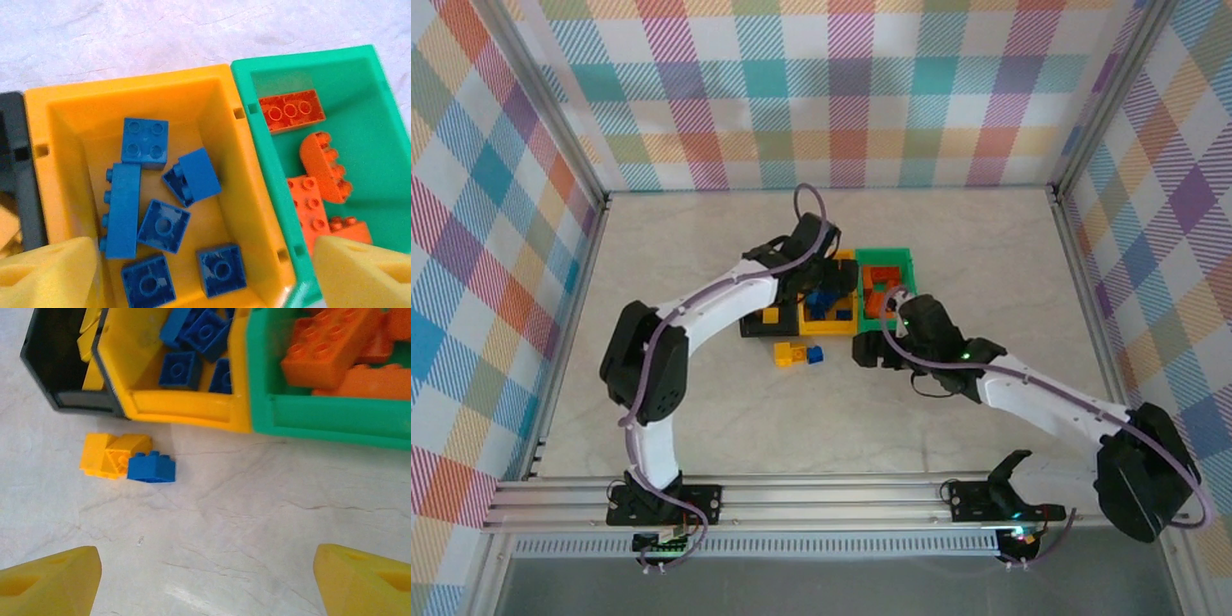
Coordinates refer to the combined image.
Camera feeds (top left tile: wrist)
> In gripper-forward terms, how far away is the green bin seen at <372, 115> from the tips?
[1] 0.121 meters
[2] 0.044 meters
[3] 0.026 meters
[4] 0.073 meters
1
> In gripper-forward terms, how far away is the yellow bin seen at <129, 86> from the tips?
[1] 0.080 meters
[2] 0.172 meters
1
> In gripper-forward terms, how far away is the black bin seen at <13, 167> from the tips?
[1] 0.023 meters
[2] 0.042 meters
2
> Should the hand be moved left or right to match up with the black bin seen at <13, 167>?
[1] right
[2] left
2
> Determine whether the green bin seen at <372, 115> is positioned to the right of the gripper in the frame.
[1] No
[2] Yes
2
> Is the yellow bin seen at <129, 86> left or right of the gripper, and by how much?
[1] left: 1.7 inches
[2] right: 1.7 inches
1
